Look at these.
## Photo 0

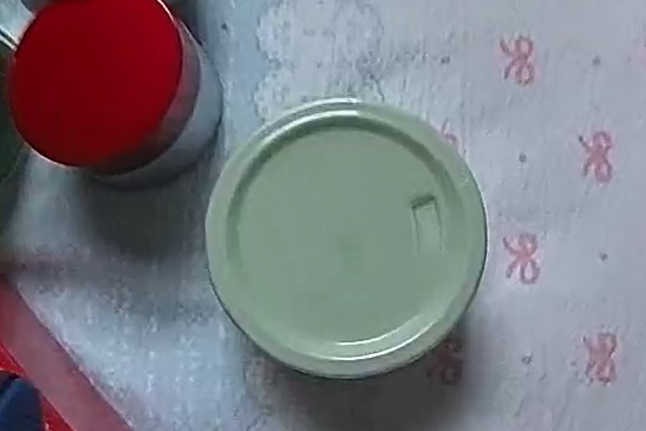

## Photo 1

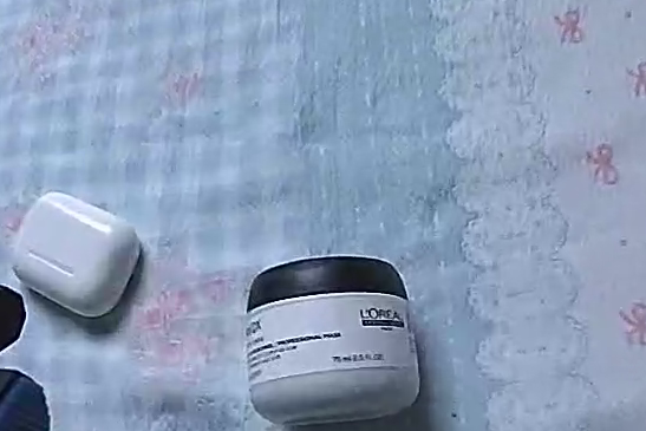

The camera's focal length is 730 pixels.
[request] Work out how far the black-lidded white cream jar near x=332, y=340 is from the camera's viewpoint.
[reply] 21.1 cm
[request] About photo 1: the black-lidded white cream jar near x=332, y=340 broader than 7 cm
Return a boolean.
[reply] false
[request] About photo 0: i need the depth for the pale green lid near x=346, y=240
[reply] 17.7 cm
